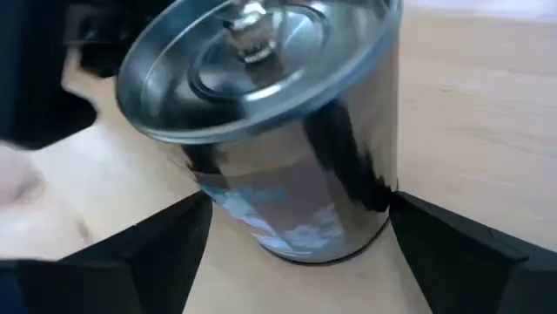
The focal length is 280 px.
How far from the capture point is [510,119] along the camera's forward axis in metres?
0.13

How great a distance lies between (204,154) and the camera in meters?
0.06

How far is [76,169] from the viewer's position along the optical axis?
217mm

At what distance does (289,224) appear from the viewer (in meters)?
0.09

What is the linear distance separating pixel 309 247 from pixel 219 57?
0.07 meters

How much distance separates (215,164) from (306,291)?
8.0cm

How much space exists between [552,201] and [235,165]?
0.12 m

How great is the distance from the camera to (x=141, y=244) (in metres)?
0.06

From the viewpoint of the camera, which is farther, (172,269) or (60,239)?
(60,239)

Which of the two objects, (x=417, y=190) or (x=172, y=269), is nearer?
(x=172, y=269)

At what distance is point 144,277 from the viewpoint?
6.2cm

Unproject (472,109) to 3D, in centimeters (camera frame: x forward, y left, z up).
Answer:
(13.8, -9.6, 2.3)

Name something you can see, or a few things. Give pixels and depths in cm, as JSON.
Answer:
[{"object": "silver holder", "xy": [271, 139], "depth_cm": 5.6}]

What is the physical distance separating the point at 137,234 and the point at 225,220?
0.264 ft

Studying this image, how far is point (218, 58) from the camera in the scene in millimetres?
76

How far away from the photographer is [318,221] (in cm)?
8.7

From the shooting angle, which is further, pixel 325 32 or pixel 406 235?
pixel 406 235

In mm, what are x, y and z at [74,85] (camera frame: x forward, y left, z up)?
(308, 224, 76)
